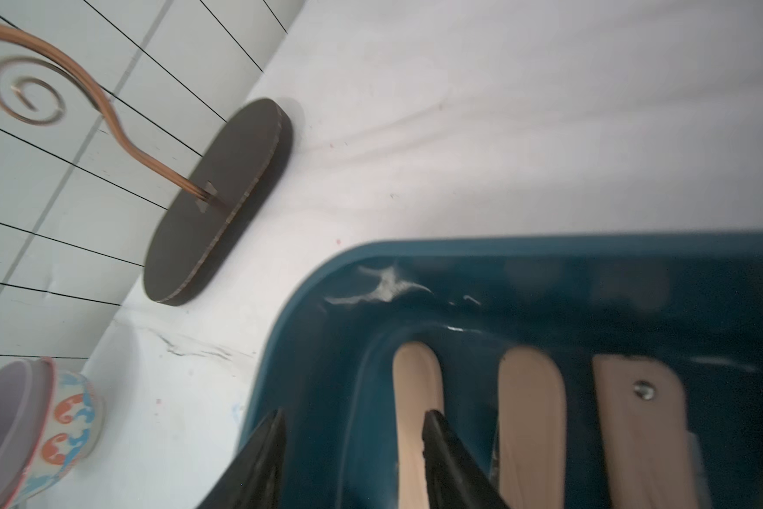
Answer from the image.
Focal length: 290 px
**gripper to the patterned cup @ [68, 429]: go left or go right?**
Left.

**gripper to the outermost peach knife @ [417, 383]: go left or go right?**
Right.

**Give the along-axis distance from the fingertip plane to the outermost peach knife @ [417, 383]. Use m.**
Roughly 0.033 m.

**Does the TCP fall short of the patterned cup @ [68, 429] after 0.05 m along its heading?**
Yes.

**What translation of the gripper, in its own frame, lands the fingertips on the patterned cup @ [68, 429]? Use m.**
0.252 m to the left, 0.149 m down and 0.102 m forward.

